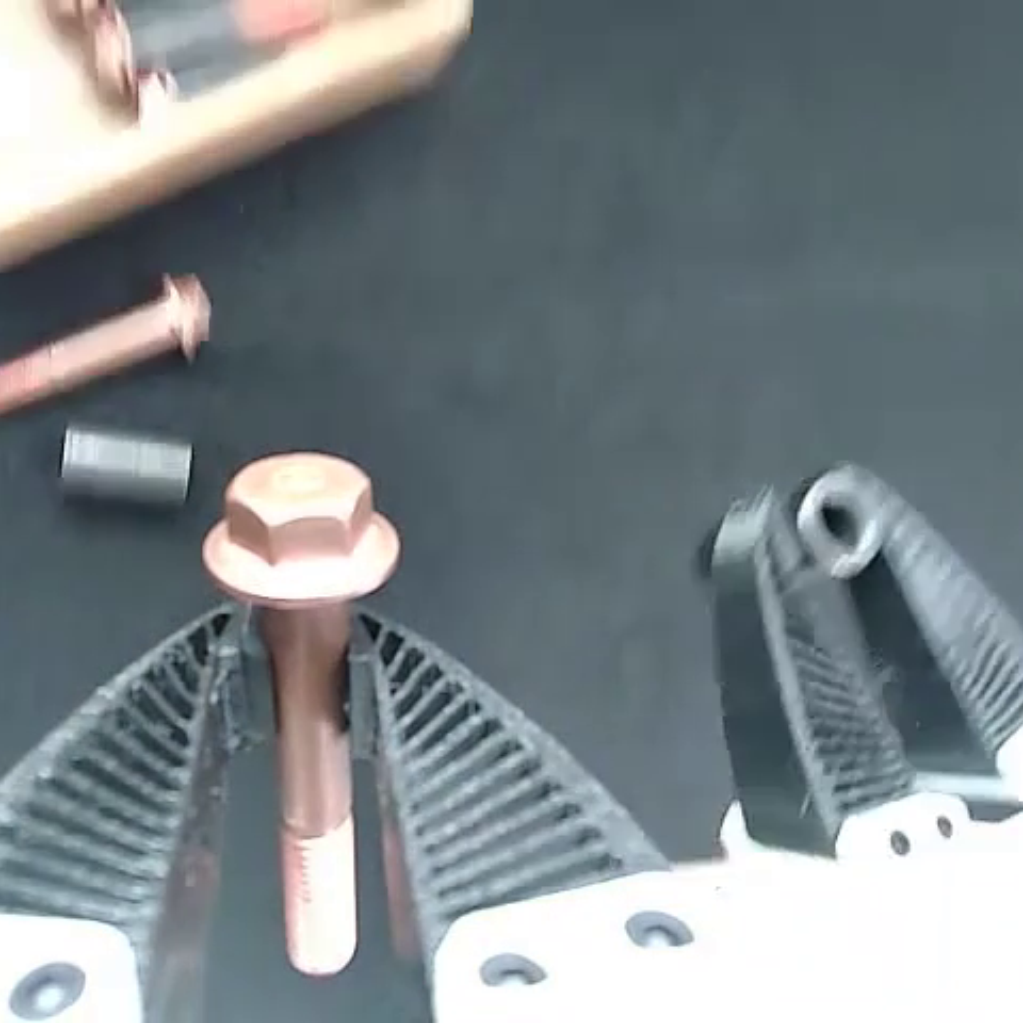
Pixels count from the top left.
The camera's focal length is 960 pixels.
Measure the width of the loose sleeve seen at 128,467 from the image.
About 2.0 centimetres
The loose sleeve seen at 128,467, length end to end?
About 3.7 centimetres
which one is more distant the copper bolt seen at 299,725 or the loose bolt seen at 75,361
The loose bolt
